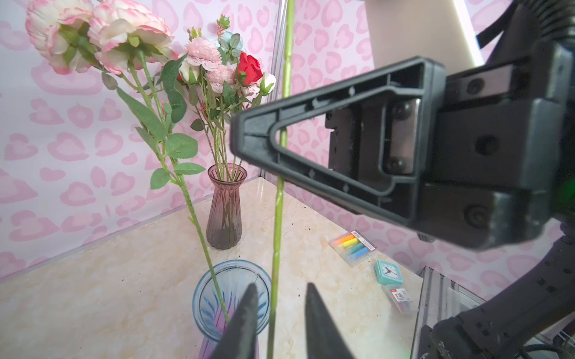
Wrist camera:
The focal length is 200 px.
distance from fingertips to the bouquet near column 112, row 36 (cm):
25
